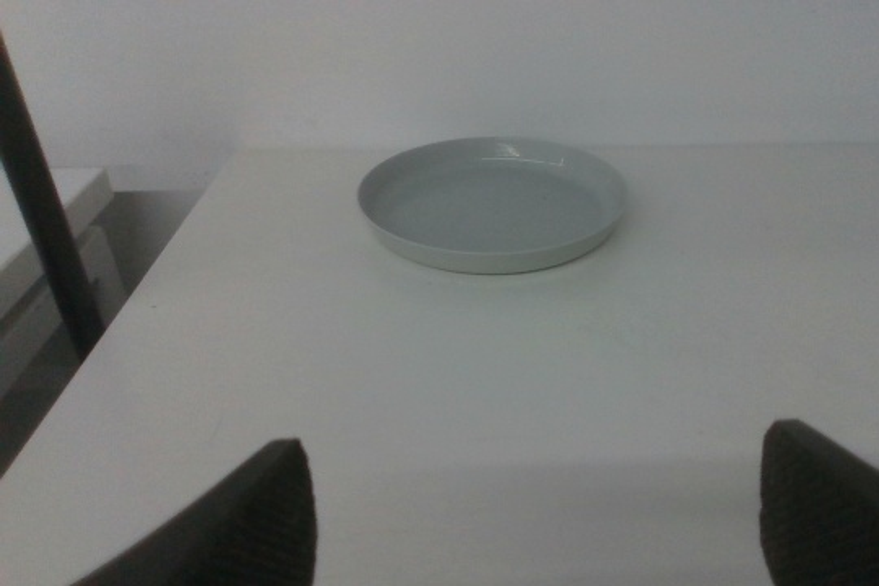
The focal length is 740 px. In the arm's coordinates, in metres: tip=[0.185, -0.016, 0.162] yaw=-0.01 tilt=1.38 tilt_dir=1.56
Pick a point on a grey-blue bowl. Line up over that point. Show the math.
Grey-blue bowl: at (492, 201)
Going straight down, the gripper lands: below the image
Error right in the image ~ -0.020 m
Error up in the image ~ 0.400 m
Image right, in the arm's axes = (cos(yaw), sin(yaw)) = (cos(-0.01), sin(-0.01)) = (1.000, -0.010)
Image up, in the arm's axes = (-sin(yaw), cos(yaw)) = (0.010, 1.000)
Move = error right * image right + error up * image up = -0.020 * (1.000, -0.010) + 0.400 * (0.010, 1.000) = (-0.016, 0.400) m
Goal = tip + move = (0.185, -0.016) + (-0.016, 0.400) = (0.169, 0.384) m
Length of the move = sqrt((-0.016)**2 + 0.400**2) = 0.400 m
Lined up before the move (within 0.02 m)? 0.400 >= 0.02, so no
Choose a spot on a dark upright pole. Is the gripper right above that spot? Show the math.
Dark upright pole: at (41, 214)
Going straight down, the gripper lands: below the image
Error right in the image ~ -0.243 m
Error up in the image ~ 0.253 m
Image right, in the arm's axes = (cos(yaw), sin(yaw)) = (cos(-0.01), sin(-0.01)) = (1.000, -0.010)
Image up, in the arm's axes = (-sin(yaw), cos(yaw)) = (0.010, 1.000)
Move = error right * image right + error up * image up = -0.243 * (1.000, -0.010) + 0.253 * (0.010, 1.000) = (-0.240, 0.255) m
Goal = tip + move = (0.185, -0.016) + (-0.240, 0.255) = (-0.055, 0.239) m
Length of the move = sqrt((-0.240)**2 + 0.255**2) = 0.350 m
Lined up (within 0.02 m)? 0.350 >= 0.02, so no
